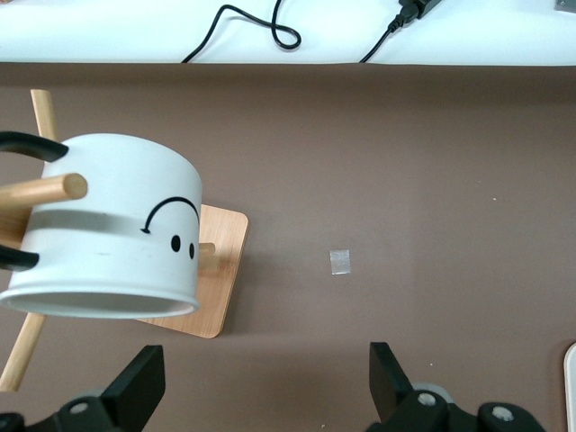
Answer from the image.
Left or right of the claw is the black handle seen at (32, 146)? left
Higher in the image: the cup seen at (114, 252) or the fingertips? the cup seen at (114, 252)
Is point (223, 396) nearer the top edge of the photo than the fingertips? no
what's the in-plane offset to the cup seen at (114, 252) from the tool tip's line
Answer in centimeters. 7.1 cm left and 4.7 cm up
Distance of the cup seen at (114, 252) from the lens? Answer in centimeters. around 16.0 cm
